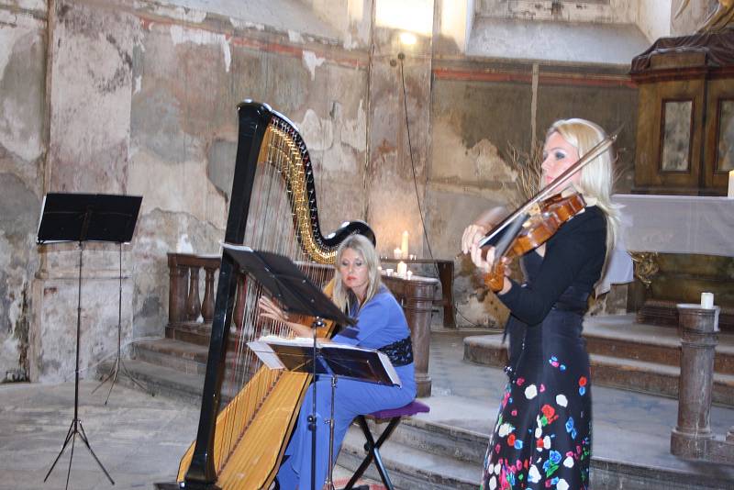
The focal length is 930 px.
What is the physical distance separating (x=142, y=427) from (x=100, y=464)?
1.35 meters

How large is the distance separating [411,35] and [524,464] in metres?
8.09

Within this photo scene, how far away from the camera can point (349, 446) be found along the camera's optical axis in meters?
5.53

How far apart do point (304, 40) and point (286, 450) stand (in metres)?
6.24

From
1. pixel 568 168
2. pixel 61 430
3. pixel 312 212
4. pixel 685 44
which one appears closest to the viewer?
pixel 568 168

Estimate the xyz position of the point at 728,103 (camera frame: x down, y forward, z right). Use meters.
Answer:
(-1.12, 7.33, 2.86)

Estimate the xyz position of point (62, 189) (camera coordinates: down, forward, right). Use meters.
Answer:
(-0.47, 7.77, -2.55)

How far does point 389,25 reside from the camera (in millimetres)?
10148

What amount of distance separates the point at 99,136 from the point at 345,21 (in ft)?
10.9

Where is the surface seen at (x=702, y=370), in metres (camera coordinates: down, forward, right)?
(0.63, 4.68, 1.70)

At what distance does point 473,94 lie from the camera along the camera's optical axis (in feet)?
34.3

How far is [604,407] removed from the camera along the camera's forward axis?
5961mm

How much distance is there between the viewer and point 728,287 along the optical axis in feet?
23.8

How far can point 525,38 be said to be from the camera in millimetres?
10672

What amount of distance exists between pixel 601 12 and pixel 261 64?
4217mm

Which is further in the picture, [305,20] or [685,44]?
[305,20]

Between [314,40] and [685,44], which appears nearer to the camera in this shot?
[685,44]

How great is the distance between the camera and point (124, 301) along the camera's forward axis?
26.7 ft

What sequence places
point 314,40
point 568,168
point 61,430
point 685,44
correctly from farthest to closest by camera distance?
point 314,40, point 685,44, point 61,430, point 568,168

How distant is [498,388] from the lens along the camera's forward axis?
6.54m

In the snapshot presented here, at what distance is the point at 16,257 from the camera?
7.74 metres

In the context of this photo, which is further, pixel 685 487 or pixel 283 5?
pixel 283 5

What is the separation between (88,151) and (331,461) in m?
5.01
